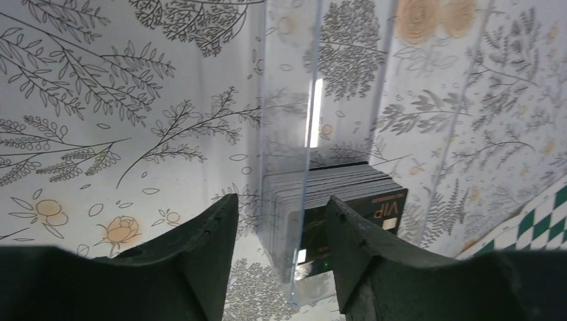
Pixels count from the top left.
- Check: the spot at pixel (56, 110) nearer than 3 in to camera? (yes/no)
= No
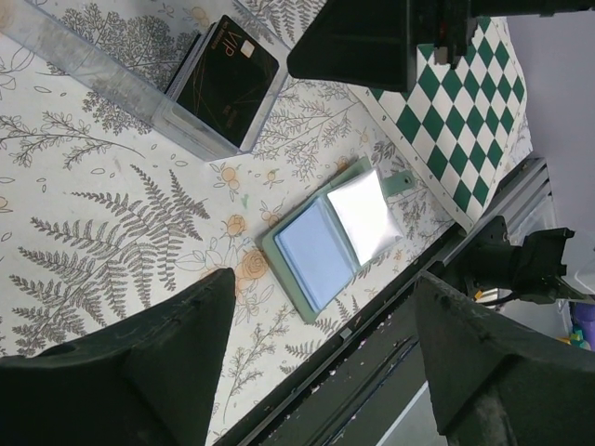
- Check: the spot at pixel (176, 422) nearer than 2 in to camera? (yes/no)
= No
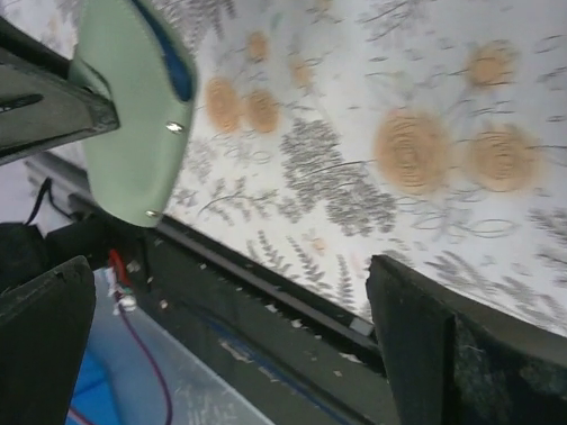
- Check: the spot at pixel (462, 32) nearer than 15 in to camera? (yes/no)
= Yes
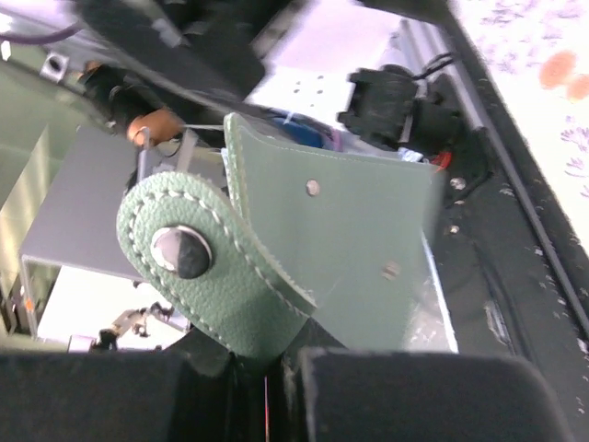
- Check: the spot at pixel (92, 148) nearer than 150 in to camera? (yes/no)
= Yes
